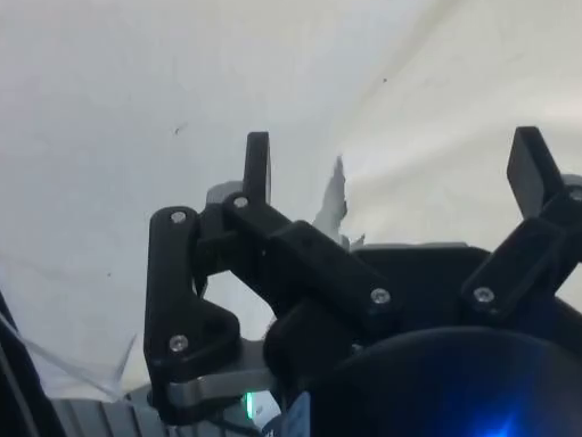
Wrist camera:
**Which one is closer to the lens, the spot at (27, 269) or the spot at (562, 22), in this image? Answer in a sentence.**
Between the spot at (27, 269) and the spot at (562, 22), the one more in the foreground is the spot at (562, 22).

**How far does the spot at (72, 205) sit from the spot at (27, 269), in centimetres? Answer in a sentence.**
The spot at (27, 269) and the spot at (72, 205) are 11.4 cm apart.

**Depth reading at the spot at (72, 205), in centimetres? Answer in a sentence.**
Along the camera's viewing axis, the spot at (72, 205) is 69.8 cm out.

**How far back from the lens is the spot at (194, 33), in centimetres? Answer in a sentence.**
The spot at (194, 33) has a depth from the camera of 57.4 cm.

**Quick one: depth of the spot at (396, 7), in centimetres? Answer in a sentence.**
From the lens, the spot at (396, 7) is about 56.4 cm away.

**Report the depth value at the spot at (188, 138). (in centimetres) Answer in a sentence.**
The distance from the camera to the spot at (188, 138) is 64.5 cm.

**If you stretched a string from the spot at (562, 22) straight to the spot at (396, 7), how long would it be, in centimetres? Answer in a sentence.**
The spot at (396, 7) lies at a distance from the spot at (562, 22) of about 14.0 cm.

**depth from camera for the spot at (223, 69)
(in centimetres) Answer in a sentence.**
From where the picture was taken, the spot at (223, 69) is about 59.8 cm away.

